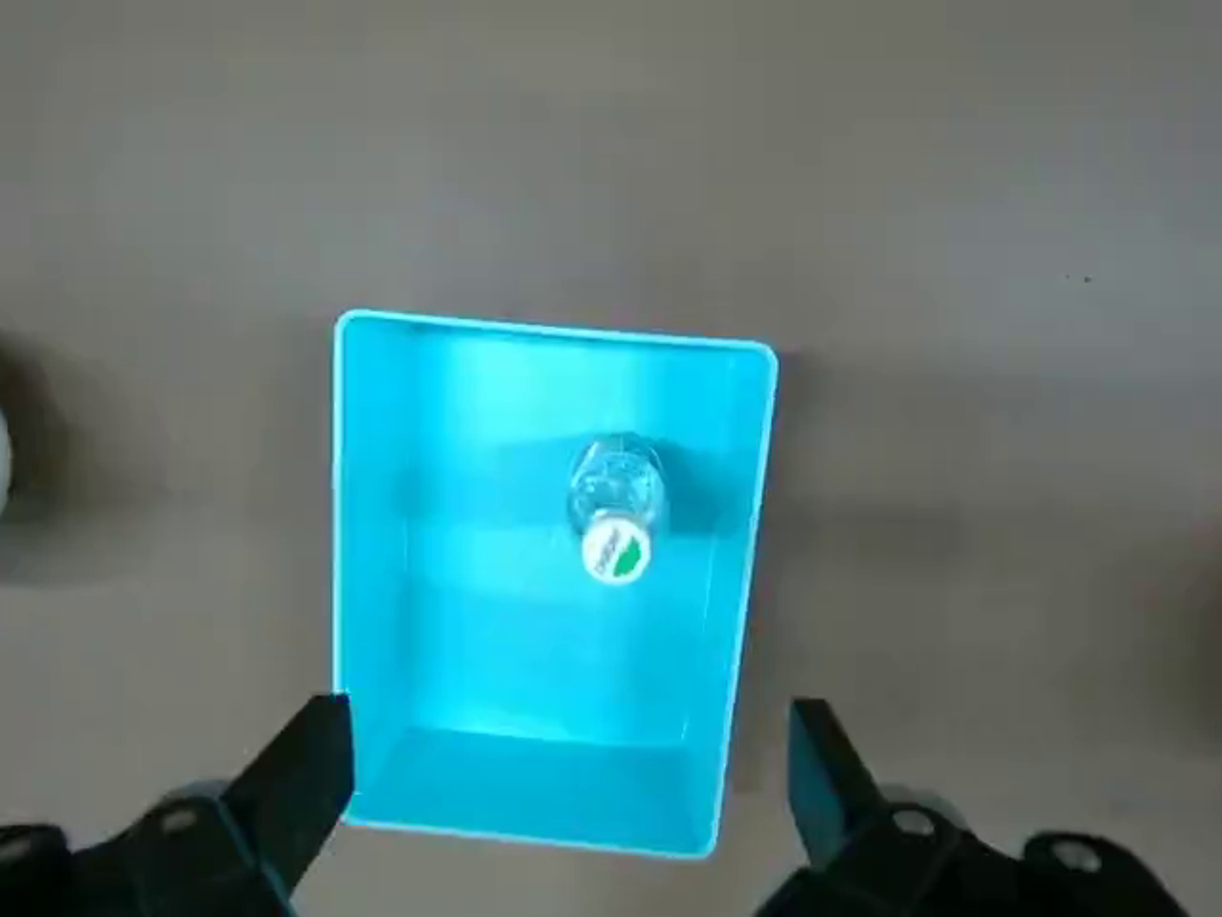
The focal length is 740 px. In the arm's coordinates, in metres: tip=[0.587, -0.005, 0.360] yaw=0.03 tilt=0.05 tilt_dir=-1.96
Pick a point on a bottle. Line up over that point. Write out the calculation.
Bottle: at (617, 488)
Where the gripper would land: (616, 479)
Offset right in the picture ~ 0.001 m
Offset up in the picture ~ -0.003 m
Picture right, in the arm's axes = (cos(yaw), sin(yaw)) = (cos(0.03), sin(0.03)) = (1.000, 0.030)
Picture up, in the arm's axes = (-sin(yaw), cos(yaw)) = (-0.030, 1.000)
Move = offset right * picture right + offset up * picture up = 0.001 * (1.000, 0.030) + (-0.003) * (-0.030, 1.000) = (0.001, -0.003) m
New position = tip + move = (0.587, -0.005) + (0.001, -0.003) = (0.588, -0.008) m
Length of the move = sqrt(0.001**2 + (-0.003)**2) = 0.003 m
Lined up before moving (within 0.02 m)? 0.003 < 0.02, so yes
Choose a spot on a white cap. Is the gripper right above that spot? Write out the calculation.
White cap: at (617, 549)
Where the gripper would land: (616, 479)
Offset right in the picture ~ 0.002 m
Offset up in the picture ~ -0.021 m
Picture right, in the arm's axes = (cos(yaw), sin(yaw)) = (cos(0.03), sin(0.03)) = (1.000, 0.030)
Picture up, in the arm's axes = (-sin(yaw), cos(yaw)) = (-0.030, 1.000)
Move = offset right * picture right + offset up * picture up = 0.002 * (1.000, 0.030) + (-0.021) * (-0.030, 1.000) = (0.003, -0.021) m
New position = tip + move = (0.587, -0.005) + (0.003, -0.021) = (0.590, -0.026) m
Length of the move = sqrt(0.003**2 + (-0.021)**2) = 0.021 m
Lined up (within 0.02 m)? 0.021 >= 0.02, so no
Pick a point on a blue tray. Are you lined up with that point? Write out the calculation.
Blue tray: at (537, 702)
Where the gripper would land: (616, 479)
Offset right in the picture ~ -0.066 m
Offset up in the picture ~ -0.192 m
Picture right, in the arm's axes = (cos(yaw), sin(yaw)) = (cos(0.03), sin(0.03)) = (1.000, 0.030)
Picture up, in the arm's axes = (-sin(yaw), cos(yaw)) = (-0.030, 1.000)
Move = offset right * picture right + offset up * picture up = -0.066 * (1.000, 0.030) + (-0.192) * (-0.030, 1.000) = (-0.060, -0.194) m
New position = tip + move = (0.587, -0.005) + (-0.060, -0.194) = (0.527, -0.199) m
Length of the move = sqrt((-0.060)**2 + (-0.194)**2) = 0.203 m
Lined up (within 0.02 m)? 0.203 >= 0.02, so no
